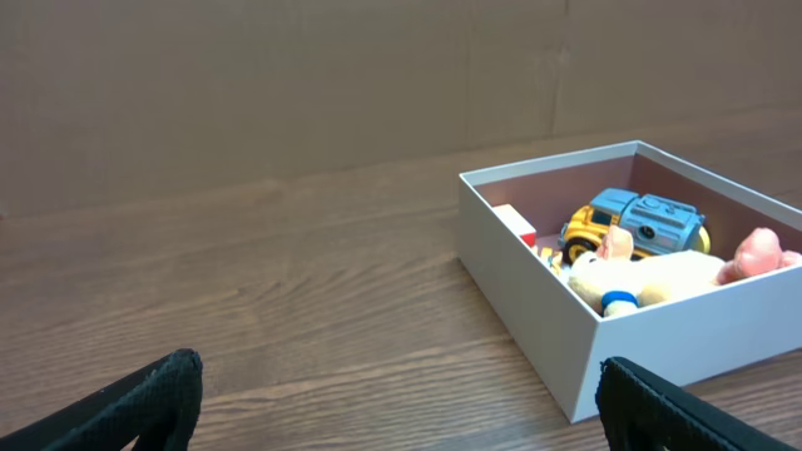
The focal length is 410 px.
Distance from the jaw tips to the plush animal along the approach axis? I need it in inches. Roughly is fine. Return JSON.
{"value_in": 7}
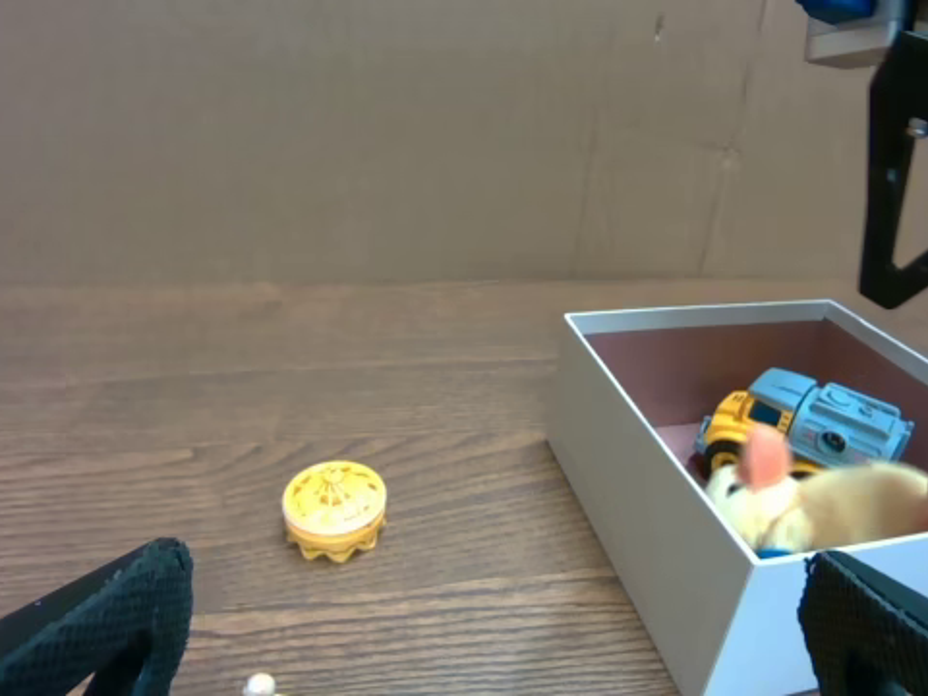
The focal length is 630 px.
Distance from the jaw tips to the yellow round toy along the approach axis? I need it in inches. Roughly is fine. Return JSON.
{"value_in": 7}
